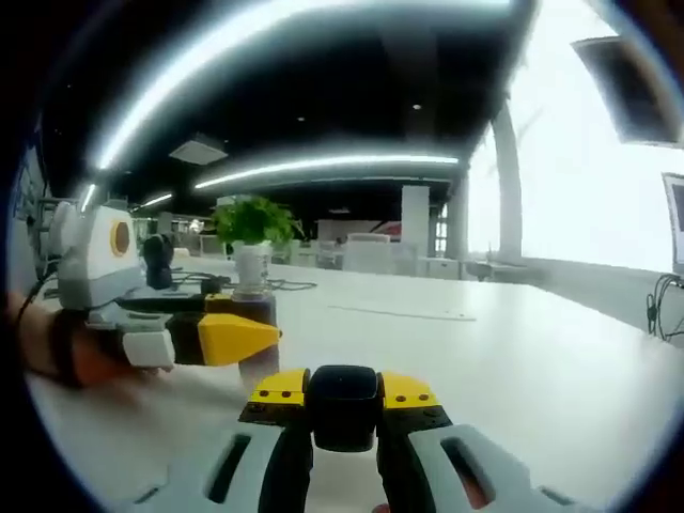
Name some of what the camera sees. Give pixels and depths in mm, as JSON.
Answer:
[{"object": "black cap", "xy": [342, 400], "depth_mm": 77}, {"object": "bottle", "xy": [261, 305], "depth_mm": 139}]

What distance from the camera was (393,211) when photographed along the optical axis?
4643 mm

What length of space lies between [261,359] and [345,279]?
2.127ft

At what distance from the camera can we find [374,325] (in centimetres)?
35.2

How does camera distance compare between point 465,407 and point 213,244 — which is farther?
point 213,244

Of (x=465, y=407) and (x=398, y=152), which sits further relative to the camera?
(x=398, y=152)

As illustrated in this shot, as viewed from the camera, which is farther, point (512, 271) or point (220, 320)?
point (512, 271)

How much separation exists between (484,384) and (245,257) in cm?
23.8

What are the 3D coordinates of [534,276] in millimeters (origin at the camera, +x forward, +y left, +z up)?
(1133, -1191, -84)

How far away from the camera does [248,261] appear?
14.0 cm

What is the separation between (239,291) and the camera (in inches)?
5.47

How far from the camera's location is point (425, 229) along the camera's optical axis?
4.530 m

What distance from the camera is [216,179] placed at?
3.813 metres

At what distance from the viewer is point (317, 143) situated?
10.485 ft

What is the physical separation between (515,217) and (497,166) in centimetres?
74.8

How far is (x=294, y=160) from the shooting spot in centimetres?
359.3

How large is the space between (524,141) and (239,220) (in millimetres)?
2025

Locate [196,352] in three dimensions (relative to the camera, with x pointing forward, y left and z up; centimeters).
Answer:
(10.1, 9.0, -5.1)
